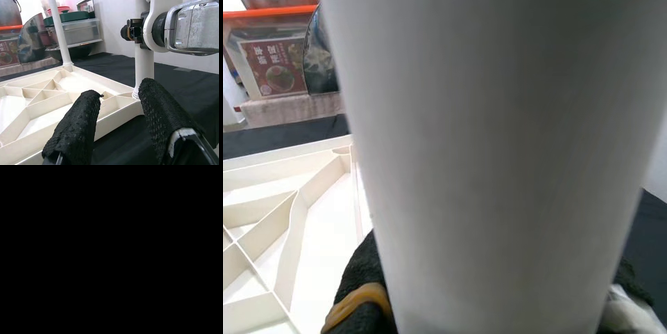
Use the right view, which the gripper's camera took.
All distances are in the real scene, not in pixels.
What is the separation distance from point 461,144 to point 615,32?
0.03 metres

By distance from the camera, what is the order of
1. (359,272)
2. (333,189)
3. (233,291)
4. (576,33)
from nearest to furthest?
(576,33)
(359,272)
(233,291)
(333,189)

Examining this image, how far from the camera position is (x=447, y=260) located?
58mm

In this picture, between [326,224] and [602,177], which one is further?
[326,224]

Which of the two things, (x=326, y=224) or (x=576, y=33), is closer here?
(x=576, y=33)

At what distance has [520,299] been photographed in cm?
6.1

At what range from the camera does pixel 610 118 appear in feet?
0.15

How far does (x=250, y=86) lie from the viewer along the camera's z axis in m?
0.90

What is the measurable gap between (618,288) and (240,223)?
1.335ft

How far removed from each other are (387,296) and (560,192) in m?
0.05

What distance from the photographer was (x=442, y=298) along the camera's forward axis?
6.3cm

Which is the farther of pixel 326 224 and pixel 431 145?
pixel 326 224

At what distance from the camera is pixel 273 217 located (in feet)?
1.07

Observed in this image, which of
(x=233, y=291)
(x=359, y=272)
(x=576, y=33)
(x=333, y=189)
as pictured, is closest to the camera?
(x=576, y=33)

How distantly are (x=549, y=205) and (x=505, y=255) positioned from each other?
14mm

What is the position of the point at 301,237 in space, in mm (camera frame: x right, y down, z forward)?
(-164, 86, 315)

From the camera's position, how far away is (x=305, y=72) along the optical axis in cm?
92.1

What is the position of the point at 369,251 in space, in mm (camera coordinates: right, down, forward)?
(-20, 24, 75)

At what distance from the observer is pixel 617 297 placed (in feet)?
0.22

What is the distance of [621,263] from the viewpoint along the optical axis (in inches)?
2.70

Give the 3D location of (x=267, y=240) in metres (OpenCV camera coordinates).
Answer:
(-0.198, 0.086, 0.308)

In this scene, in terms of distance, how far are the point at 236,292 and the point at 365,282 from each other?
0.27 meters

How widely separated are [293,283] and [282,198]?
13.8 centimetres
